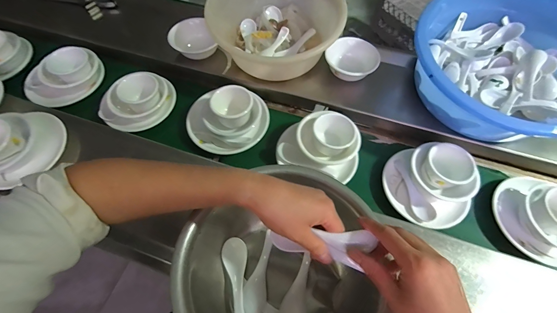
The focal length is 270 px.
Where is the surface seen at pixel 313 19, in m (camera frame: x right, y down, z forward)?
(0.079, -0.309, 0.610)

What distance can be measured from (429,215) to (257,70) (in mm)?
419

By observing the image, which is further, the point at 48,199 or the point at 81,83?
the point at 81,83

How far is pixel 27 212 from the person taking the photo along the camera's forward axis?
0.780ft

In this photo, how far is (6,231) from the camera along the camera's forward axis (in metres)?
0.221

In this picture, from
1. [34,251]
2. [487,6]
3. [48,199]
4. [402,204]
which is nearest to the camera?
[34,251]

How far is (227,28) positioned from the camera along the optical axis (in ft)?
1.937

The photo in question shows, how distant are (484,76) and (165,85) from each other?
0.625 m

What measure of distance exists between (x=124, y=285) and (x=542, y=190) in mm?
1476

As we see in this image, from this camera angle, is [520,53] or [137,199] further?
[520,53]

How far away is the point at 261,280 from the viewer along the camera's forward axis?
14.68 inches

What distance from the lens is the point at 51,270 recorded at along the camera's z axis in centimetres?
22.9

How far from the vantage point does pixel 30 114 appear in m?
0.507

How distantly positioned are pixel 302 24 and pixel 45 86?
0.578 metres

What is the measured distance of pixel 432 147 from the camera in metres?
0.472

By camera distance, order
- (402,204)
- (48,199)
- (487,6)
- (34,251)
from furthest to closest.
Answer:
(487,6) → (402,204) → (48,199) → (34,251)

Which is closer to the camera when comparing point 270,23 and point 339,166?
point 339,166

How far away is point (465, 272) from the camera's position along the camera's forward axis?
0.402 meters

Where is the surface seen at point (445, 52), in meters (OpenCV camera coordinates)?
(0.333, -0.207, 0.538)

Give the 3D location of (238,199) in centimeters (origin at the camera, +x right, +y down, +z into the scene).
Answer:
(-3.8, 4.1, 25.9)

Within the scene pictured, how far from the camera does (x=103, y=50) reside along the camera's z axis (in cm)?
63.5

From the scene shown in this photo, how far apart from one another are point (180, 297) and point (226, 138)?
0.983 feet

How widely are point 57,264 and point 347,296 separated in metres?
0.321
